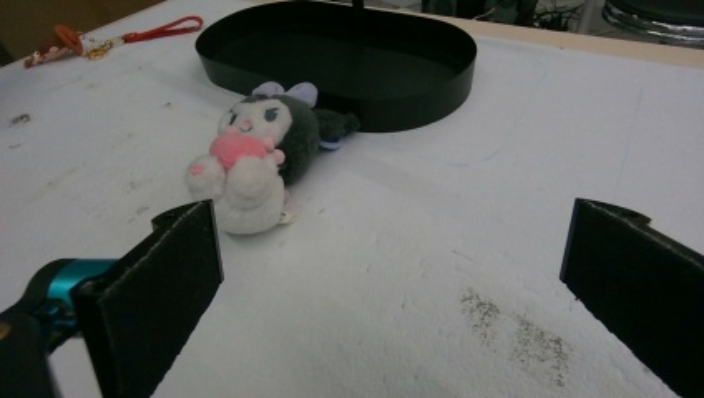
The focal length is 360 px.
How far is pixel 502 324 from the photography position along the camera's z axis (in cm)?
16.7

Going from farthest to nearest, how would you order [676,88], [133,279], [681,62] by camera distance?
[681,62] > [676,88] > [133,279]

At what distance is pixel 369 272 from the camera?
0.639 feet

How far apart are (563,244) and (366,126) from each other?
155mm

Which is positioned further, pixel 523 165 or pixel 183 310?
pixel 523 165

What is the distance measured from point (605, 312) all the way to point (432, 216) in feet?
0.448

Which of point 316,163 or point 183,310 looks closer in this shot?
point 183,310

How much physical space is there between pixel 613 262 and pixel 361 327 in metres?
0.120

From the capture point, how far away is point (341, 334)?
173mm

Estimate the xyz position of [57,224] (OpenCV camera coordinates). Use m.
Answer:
(-0.203, 0.018, 0.248)

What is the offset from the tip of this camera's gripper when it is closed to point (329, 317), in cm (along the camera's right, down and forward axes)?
(-2.0, 5.3, 6.7)

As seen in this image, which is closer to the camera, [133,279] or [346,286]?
[133,279]

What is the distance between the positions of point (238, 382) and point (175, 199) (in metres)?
0.141

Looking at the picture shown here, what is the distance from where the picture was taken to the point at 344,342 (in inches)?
6.68

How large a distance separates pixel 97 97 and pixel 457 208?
0.389 metres

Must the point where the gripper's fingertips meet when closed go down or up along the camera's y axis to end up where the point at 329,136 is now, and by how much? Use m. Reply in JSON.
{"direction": "up", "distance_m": 0.050}

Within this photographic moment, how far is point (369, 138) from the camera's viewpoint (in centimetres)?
27.7

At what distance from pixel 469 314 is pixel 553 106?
193mm

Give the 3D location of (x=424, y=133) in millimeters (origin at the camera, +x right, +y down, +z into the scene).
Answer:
(55, -49, 273)

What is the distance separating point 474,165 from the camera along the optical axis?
9.58 inches

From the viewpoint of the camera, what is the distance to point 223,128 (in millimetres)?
223

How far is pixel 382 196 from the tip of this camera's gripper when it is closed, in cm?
12.1

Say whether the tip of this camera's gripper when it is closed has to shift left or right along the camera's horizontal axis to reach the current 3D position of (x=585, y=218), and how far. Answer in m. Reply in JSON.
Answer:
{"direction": "right", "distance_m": 0.046}

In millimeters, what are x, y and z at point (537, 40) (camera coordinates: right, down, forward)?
(186, -159, 359)

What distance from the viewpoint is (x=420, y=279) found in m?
0.188

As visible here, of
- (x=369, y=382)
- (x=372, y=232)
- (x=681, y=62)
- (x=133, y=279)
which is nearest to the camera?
(x=133, y=279)

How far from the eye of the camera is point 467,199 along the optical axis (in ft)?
0.729
